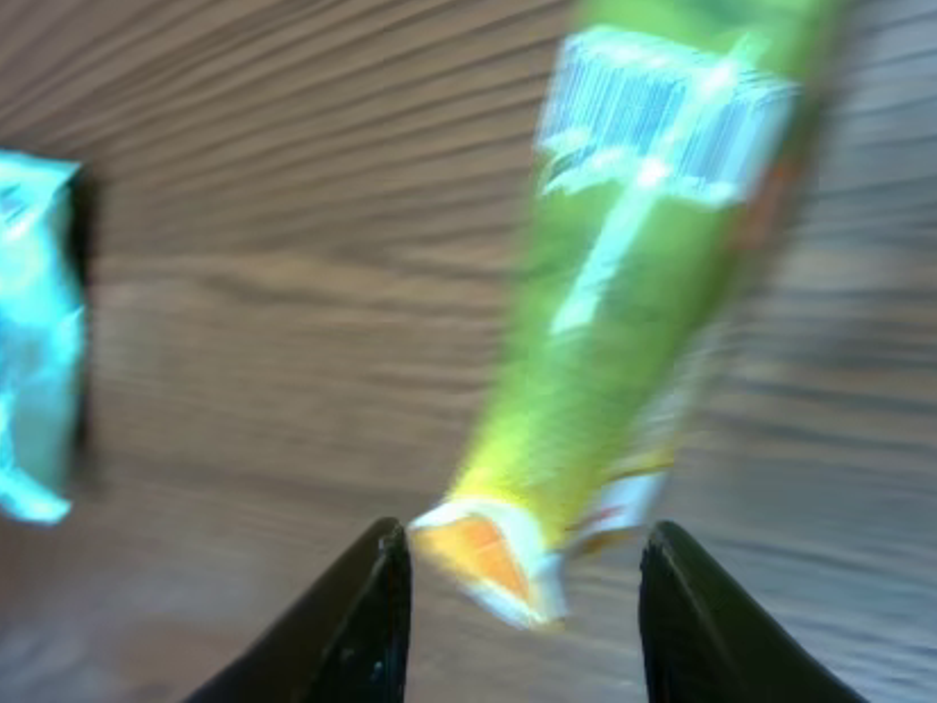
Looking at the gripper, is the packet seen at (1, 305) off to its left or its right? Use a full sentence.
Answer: To center on the packet seen at (1, 305), the arm must translate left.
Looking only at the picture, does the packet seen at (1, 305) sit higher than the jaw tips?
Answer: Yes.
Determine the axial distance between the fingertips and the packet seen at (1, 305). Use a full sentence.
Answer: The forward distance from the fingertips along the gripper's pointing direction to the packet seen at (1, 305) is 161mm.
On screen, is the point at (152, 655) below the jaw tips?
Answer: Yes.
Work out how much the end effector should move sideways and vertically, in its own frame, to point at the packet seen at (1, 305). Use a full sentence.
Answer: The alignment correction needed for the packet seen at (1, 305) in the gripper's frame is 186mm left and 41mm down.
